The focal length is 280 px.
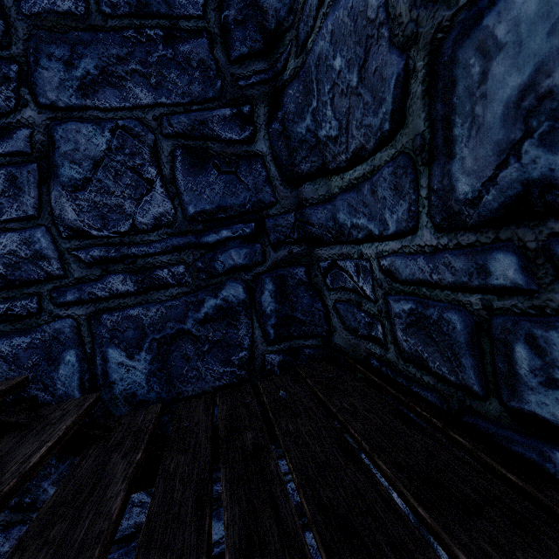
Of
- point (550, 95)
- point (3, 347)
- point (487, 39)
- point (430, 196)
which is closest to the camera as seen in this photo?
point (550, 95)

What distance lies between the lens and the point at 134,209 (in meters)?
1.98

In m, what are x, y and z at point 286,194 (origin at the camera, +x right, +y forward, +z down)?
(0.06, 2.13, -0.65)

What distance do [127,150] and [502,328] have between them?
91.9 inches

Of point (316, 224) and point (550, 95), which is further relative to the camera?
point (316, 224)

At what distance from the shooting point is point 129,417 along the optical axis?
1.75 m

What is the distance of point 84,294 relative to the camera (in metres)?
1.93

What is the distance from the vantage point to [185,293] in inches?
81.6

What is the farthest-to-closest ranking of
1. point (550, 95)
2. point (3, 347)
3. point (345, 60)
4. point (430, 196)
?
1. point (3, 347)
2. point (345, 60)
3. point (430, 196)
4. point (550, 95)

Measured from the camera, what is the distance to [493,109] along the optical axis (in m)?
0.78

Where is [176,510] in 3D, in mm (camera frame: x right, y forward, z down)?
(-375, 1021, 844)

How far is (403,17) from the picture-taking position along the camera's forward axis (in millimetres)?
989

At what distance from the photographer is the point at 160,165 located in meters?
2.01

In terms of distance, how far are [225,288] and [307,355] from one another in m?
0.84

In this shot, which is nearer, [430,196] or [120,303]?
[430,196]

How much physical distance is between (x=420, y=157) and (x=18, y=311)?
8.14 feet

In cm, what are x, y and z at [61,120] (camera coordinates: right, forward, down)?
(-146, 187, -106)

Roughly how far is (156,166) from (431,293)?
76.2 inches

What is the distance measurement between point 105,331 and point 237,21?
2.44 metres

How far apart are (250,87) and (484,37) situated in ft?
5.65

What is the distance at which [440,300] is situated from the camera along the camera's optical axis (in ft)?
3.70

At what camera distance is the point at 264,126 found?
6.89 ft

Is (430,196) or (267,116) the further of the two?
(267,116)
